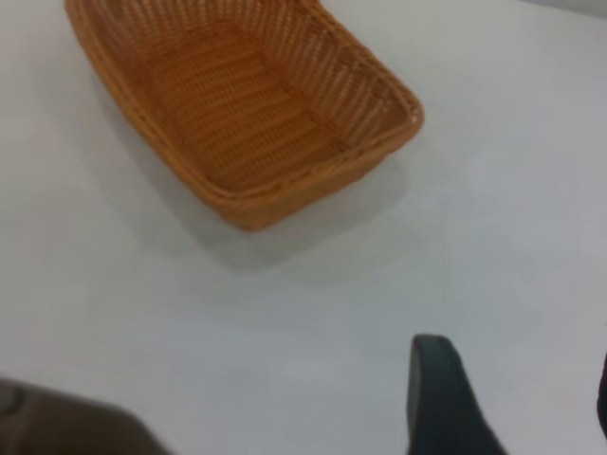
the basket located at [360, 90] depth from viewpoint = 0.51 metres
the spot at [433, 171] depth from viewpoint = 0.54 metres
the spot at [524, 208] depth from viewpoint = 0.52 metres
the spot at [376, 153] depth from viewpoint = 0.44 metres
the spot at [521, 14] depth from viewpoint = 0.67 metres
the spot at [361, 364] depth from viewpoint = 0.44 metres
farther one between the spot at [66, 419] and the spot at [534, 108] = the spot at [534, 108]
